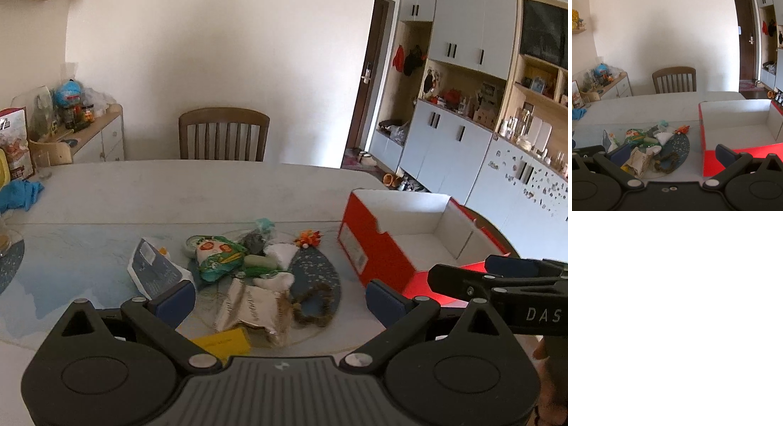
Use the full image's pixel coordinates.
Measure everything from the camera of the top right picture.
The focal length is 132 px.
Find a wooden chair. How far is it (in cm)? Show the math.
Pixel: (675, 79)
Edge pixels: (653, 81), (696, 78)
Span in pixels = √((696 − 653)² + (81 − 78)²) = 43 px
Real span ≈ 44.3 cm
Distance from the camera = focal length × real span / span in pixels = 132 × 44.3 / 43 = 136.0 cm
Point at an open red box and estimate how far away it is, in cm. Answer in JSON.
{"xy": [757, 138], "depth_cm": 38.7}
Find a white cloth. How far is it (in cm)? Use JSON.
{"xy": [663, 137], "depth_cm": 43.8}
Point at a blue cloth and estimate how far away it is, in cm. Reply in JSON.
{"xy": [577, 113], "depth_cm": 69.7}
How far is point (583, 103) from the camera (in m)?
0.85
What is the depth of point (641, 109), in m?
0.67
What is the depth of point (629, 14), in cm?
104.5
